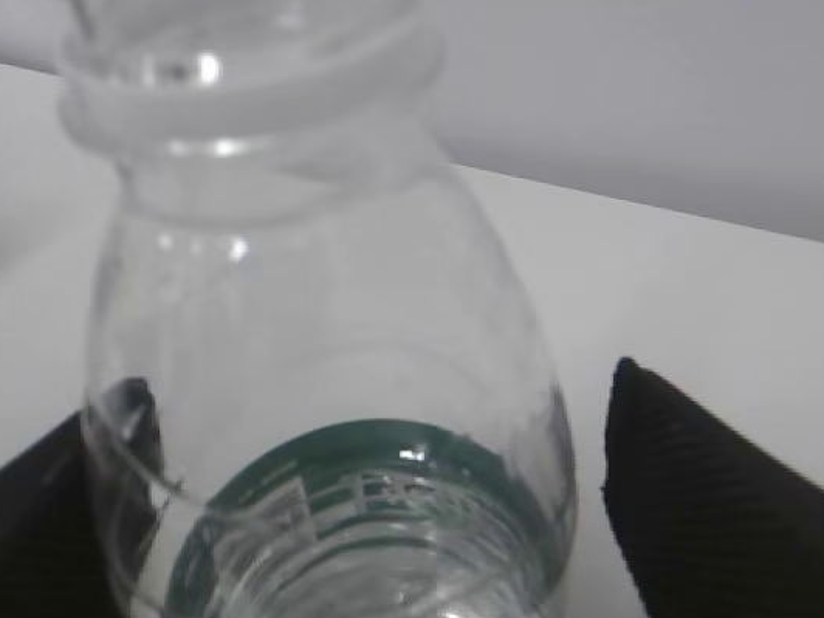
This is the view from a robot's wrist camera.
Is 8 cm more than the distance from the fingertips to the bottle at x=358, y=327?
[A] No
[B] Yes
[A]
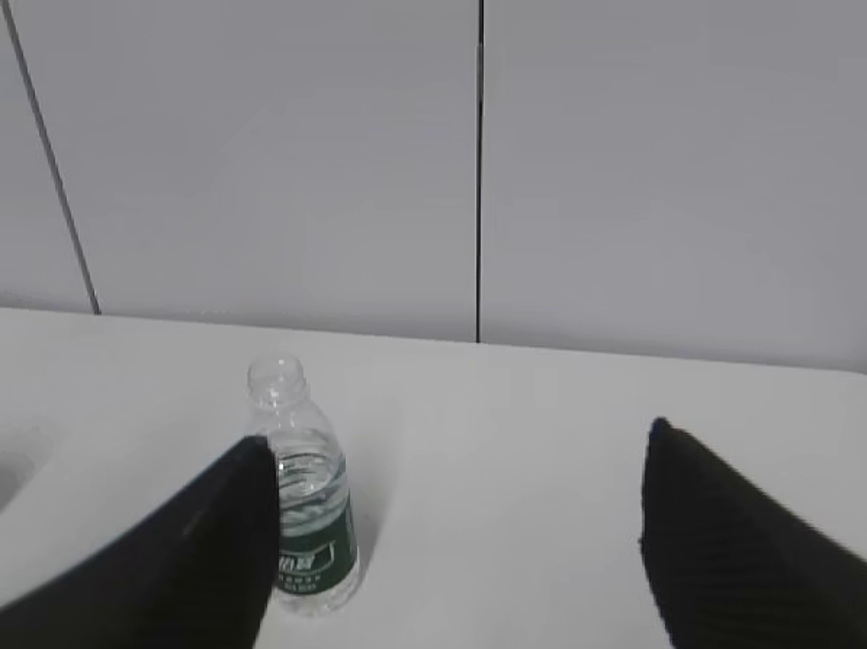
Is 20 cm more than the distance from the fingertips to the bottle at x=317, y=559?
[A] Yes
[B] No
[B]
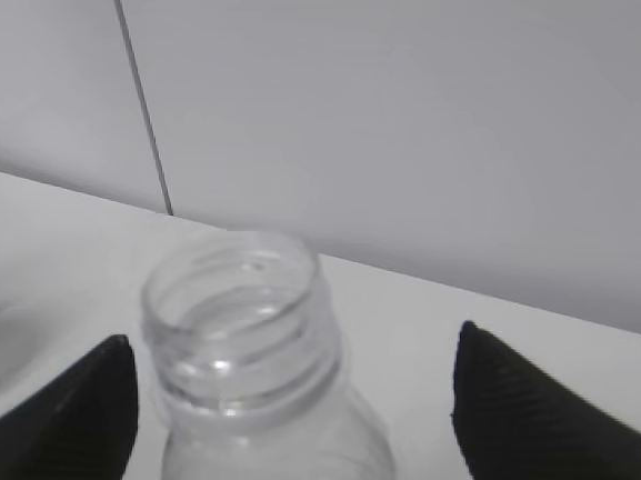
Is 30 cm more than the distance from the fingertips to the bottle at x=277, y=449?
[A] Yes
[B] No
[A]
